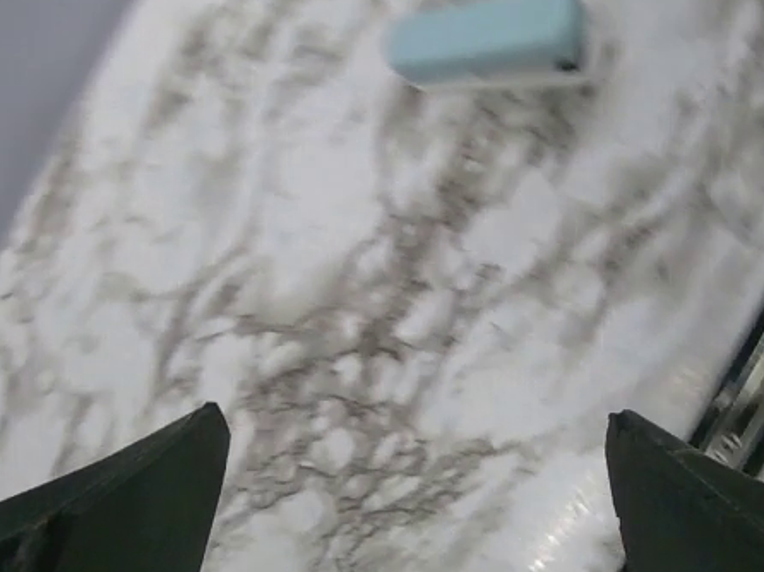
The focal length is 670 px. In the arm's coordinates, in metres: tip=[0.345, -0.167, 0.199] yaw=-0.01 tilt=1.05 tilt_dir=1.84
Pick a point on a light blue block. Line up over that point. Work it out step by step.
Light blue block: at (489, 38)
Where the gripper would land: (604, 417)
Error right in the image ≈ -0.035 m
Error up in the image ≈ 0.172 m
Image right, in the arm's axes = (cos(yaw), sin(yaw)) = (cos(-0.01), sin(-0.01)) = (1.000, -0.010)
Image up, in the arm's axes = (-sin(yaw), cos(yaw)) = (0.010, 1.000)
Move = error right × image right + error up × image up = -0.035 × (1.000, -0.010) + 0.172 × (0.010, 1.000) = (-0.033, 0.172) m
New position = tip + move = (0.345, -0.167) + (-0.033, 0.172) = (0.312, 0.005) m
Distance to move = √((-0.033)² + 0.172²) = 0.175 m
Lined up already (within 0.02 m)? 0.175 ≥ 0.02, so no
